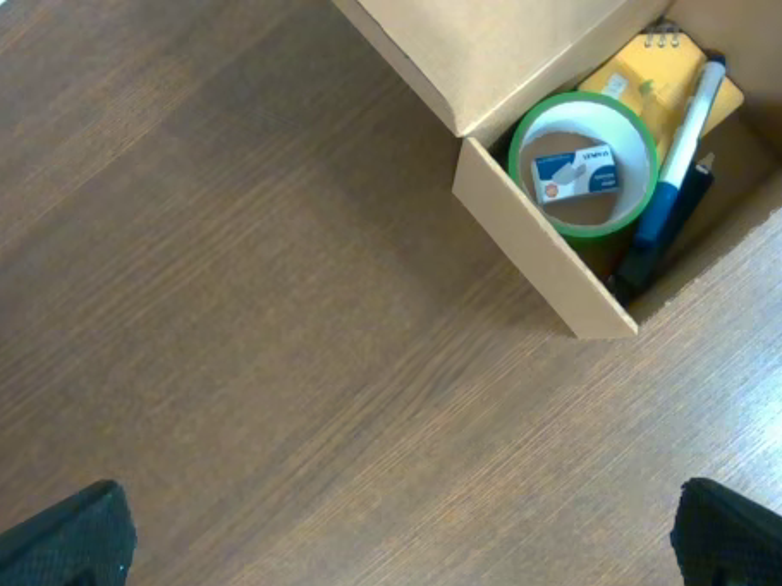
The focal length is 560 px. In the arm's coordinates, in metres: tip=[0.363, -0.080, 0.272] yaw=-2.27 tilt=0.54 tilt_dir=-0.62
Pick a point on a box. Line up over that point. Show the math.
Box: pixel (483, 61)
Where the gripper would land: (428, 396)
Gap right in the picture: about 0.029 m
Gap up in the picture: about 0.180 m
Picture right, in the arm's axes = (cos(yaw), sin(yaw)) = (cos(-2.27), sin(-2.27)) = (-0.644, -0.765)
Picture up, in the arm's axes = (-sin(yaw), cos(yaw)) = (0.765, -0.644)
Move = gap right * picture right + gap up * picture up = 0.029 * (-0.644, -0.765) + 0.180 * (0.765, -0.644) = (0.119, -0.138) m
New position = tip + move = (0.363, -0.080) + (0.119, -0.138) = (0.482, -0.218) m
Distance to move = sqrt(0.119^2 + (-0.138)^2) = 0.182 m
Lined up before moving (within 0.02 m)? 0.182 >= 0.02, so no
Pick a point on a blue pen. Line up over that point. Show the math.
Blue pen: pixel (686, 143)
Where the gripper would land: (428, 396)
Gap right in the picture: about 0.158 m
Gap up in the picture: about 0.159 m
Picture right, in the arm's axes = (cos(yaw), sin(yaw)) = (cos(-2.27), sin(-2.27)) = (-0.644, -0.765)
Picture up, in the arm's axes = (-sin(yaw), cos(yaw)) = (0.765, -0.644)
Move = gap right * picture right + gap up * picture up = 0.158 * (-0.644, -0.765) + 0.159 * (0.765, -0.644) = (0.020, -0.223) m
New position = tip + move = (0.363, -0.080) + (0.020, -0.223) = (0.383, -0.303) m
Distance to move = sqrt(0.020^2 + (-0.223)^2) = 0.224 m
Lined up before moving (within 0.02 m)? 0.224 >= 0.02, so no
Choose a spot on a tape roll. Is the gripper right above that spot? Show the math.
Tape roll: pixel (586, 114)
Where the gripper would land: (428, 396)
Gap right in the picture: about 0.101 m
Gap up in the picture: about 0.181 m
Picture right, in the arm's axes = (cos(yaw), sin(yaw)) = (cos(-2.27), sin(-2.27)) = (-0.644, -0.765)
Picture up, in the arm's axes = (-sin(yaw), cos(yaw)) = (0.765, -0.644)
Move = gap right * picture right + gap up * picture up = 0.101 * (-0.644, -0.765) + 0.181 * (0.765, -0.644) = (0.073, -0.194) m
New position = tip + move = (0.363, -0.080) + (0.073, -0.194) = (0.436, -0.274) m
Distance to move = sqrt(0.073^2 + (-0.194)^2) = 0.207 m
Lined up (within 0.02 m)? 0.207 >= 0.02, so no
